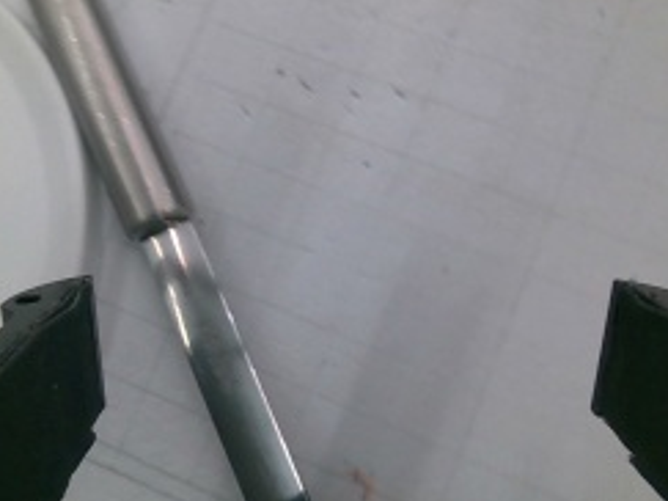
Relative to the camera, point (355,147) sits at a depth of 191 mm.
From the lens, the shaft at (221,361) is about 179 mm away.
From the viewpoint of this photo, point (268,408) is 177 mm away.
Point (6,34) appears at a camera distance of 188 mm.
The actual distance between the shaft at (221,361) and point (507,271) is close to 91 mm.
